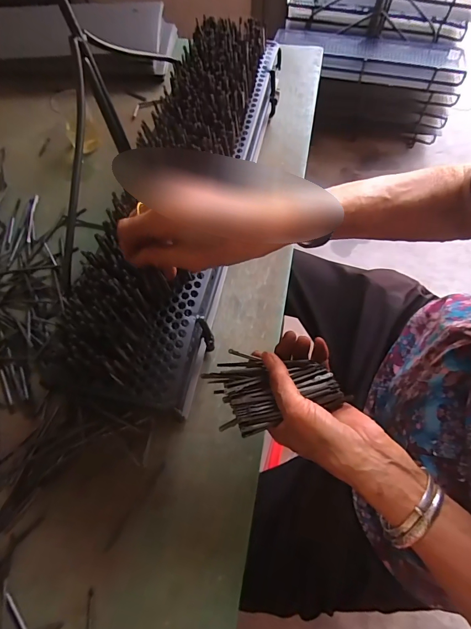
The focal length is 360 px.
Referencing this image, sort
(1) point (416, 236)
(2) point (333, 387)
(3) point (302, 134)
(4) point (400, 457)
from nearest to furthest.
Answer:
(4) point (400, 457) < (2) point (333, 387) < (1) point (416, 236) < (3) point (302, 134)

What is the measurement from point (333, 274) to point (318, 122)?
1.13 m

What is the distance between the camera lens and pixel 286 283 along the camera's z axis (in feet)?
1.58

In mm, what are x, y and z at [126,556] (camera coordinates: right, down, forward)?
(-109, 242, 355)

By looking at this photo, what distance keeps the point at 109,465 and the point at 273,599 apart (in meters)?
0.24

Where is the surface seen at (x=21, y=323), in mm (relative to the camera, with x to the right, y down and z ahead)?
(-281, 12, 469)

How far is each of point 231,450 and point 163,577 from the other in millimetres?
133

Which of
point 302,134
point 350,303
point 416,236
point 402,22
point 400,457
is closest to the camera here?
point 400,457

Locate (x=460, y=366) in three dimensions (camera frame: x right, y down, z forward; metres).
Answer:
(0.217, 0.050, 0.341)

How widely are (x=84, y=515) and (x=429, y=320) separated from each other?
0.47 meters

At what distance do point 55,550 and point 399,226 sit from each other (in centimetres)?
46.7

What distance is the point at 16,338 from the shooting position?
0.46 meters

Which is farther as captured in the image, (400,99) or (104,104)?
(400,99)

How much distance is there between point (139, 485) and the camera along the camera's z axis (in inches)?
15.06

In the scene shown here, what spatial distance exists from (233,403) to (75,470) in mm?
205

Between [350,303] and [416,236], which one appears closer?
[416,236]

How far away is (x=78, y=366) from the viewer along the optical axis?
0.33 meters

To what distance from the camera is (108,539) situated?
0.36 metres

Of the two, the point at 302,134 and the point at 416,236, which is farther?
the point at 302,134

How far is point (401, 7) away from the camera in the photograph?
1.22m

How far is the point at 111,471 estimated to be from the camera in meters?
0.39

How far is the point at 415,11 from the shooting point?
4.018ft

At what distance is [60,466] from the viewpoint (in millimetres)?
387
